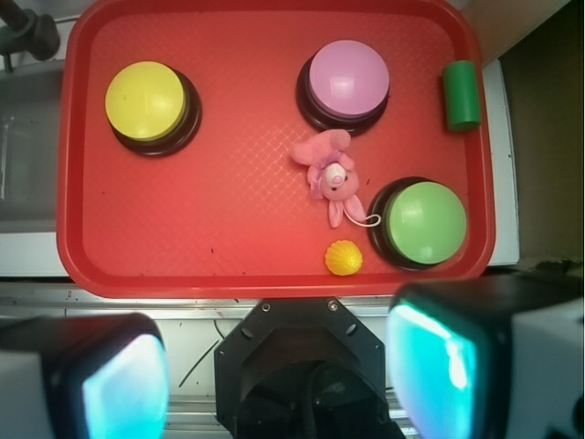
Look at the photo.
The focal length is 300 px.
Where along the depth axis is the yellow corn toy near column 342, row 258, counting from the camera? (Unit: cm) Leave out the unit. 29.5
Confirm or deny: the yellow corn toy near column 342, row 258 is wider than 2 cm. yes
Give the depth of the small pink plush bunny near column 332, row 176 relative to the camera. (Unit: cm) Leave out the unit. 28.3
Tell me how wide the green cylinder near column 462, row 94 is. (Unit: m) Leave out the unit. 0.033
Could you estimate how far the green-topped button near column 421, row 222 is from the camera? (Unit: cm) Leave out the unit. 27.8
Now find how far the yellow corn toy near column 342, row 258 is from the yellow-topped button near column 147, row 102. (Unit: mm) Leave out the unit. 241
